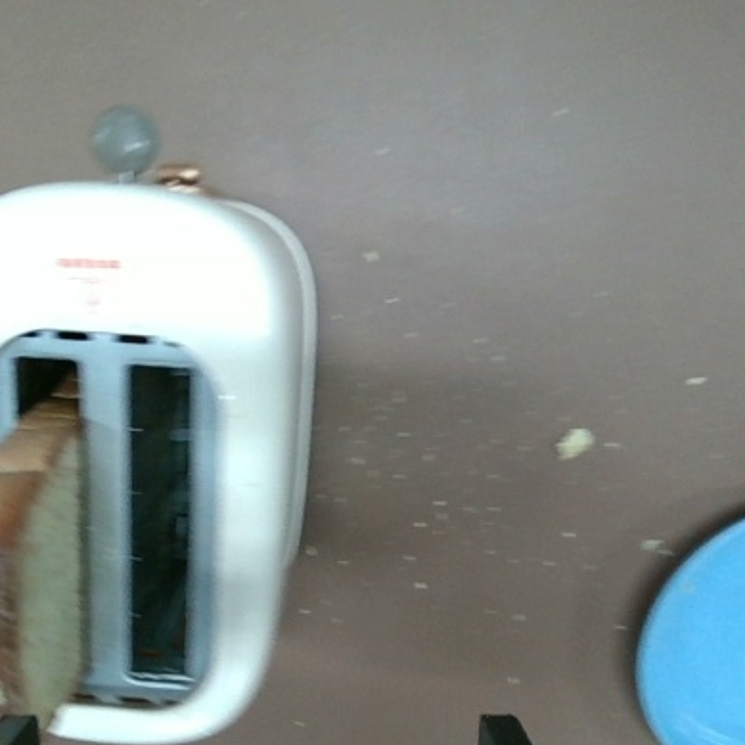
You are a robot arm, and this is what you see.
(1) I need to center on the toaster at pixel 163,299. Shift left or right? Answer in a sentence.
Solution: To reach the toaster at pixel 163,299, the hand has to go left.
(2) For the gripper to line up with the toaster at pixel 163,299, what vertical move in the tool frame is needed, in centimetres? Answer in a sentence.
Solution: The TCP, moving up or down in the tool frame to center on the toaster at pixel 163,299, needs to go 10.6 cm up.
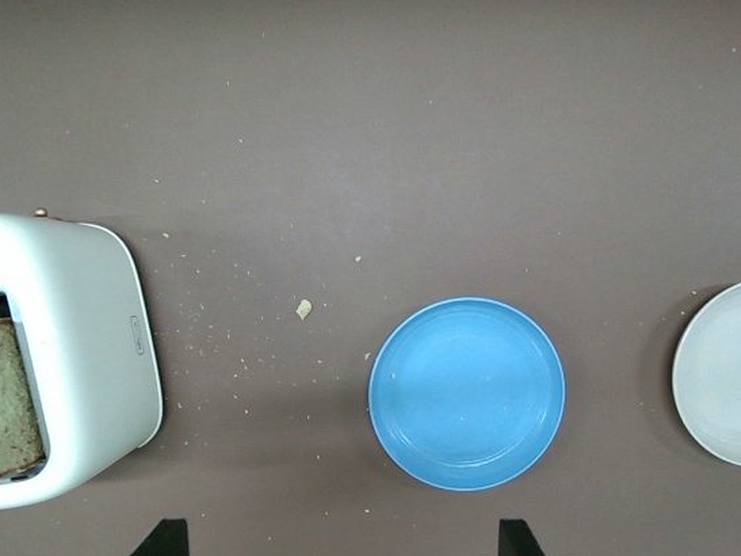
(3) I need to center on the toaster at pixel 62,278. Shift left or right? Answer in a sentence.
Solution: To reach the toaster at pixel 62,278, the hand has to go left.
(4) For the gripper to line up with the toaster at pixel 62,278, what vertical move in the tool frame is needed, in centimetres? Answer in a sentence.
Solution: The TCP, moving up or down in the tool frame to center on the toaster at pixel 62,278, needs to go 8.2 cm up.
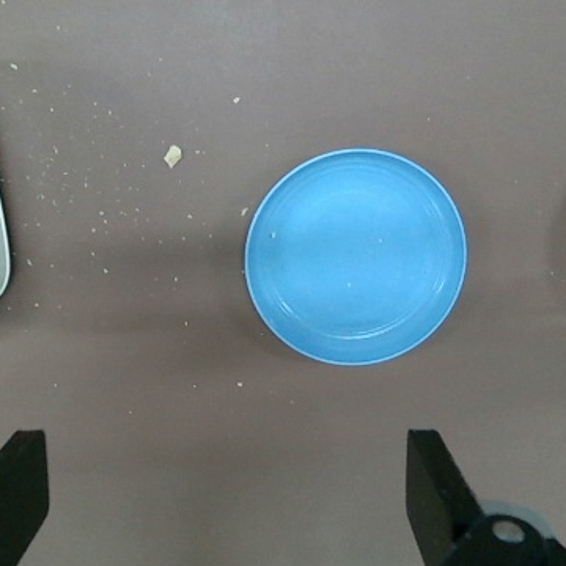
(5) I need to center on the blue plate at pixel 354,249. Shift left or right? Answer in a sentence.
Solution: To reach the blue plate at pixel 354,249, the hand has to go right.
